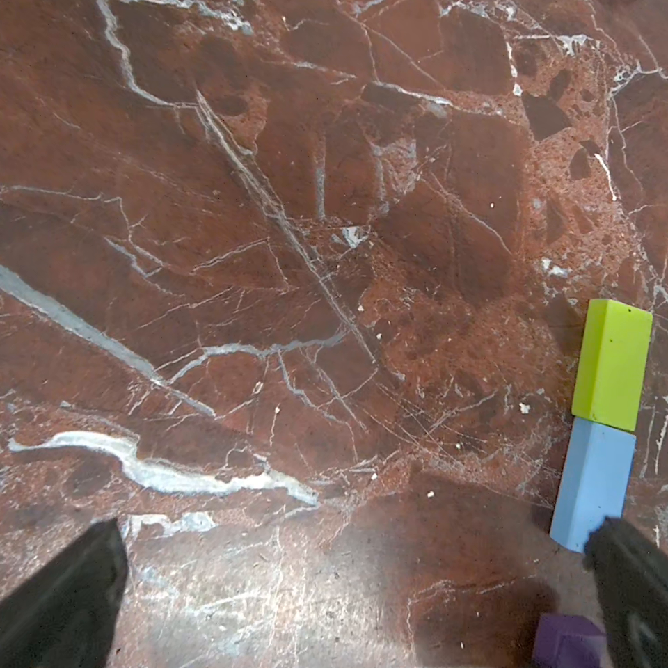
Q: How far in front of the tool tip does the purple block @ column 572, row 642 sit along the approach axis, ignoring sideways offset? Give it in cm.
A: About 6.2 cm, forward only.
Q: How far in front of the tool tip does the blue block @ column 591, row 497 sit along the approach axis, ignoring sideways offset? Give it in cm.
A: About 10.1 cm, forward only.
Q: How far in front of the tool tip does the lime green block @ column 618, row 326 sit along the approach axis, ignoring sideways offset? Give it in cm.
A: About 14.6 cm, forward only.
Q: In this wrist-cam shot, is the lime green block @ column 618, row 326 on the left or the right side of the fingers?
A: It's right for the lime green block @ column 618, row 326.
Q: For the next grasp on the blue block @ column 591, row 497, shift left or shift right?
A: Right, that's it.
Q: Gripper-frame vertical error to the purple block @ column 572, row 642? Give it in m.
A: In the end effector's frame, the vertical correction needed to align with the purple block @ column 572, row 642 is 0.155 m down.
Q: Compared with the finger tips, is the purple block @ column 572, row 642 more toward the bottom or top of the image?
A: The purple block @ column 572, row 642 is nearer the bottom of the image than the finger tips.
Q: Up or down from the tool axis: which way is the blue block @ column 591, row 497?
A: For pointing at the blue block @ column 591, row 497, the required vertical shift in the tool frame is down.
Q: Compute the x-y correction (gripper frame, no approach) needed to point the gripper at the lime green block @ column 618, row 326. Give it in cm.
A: It's 13.7 cm to the right and 4.3 cm down in the gripper's frame.
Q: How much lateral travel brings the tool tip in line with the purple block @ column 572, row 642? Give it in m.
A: 0.101 m to the right or so.
